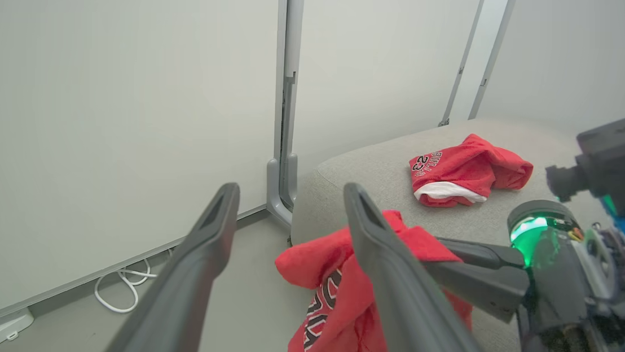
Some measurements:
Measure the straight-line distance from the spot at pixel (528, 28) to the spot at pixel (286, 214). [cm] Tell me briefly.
Approximately 126.3cm.
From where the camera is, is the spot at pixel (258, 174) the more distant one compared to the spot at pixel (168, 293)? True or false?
True
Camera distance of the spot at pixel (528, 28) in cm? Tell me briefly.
About 113.8cm.
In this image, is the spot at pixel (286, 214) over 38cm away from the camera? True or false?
True
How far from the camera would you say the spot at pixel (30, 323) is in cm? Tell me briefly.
It's roughly 57.7cm from the lens.
